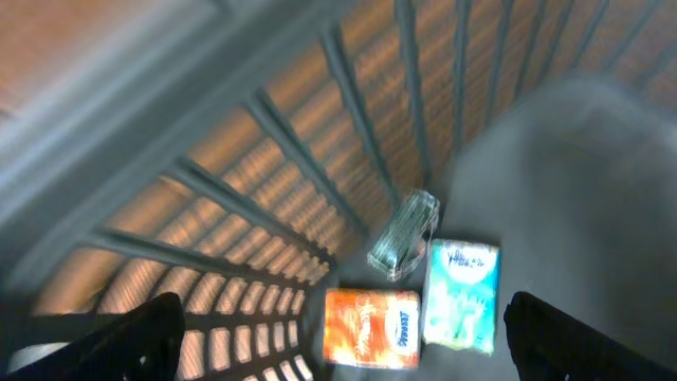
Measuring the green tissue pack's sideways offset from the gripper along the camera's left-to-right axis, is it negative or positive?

positive

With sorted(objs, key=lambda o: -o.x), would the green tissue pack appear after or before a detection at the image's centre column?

before

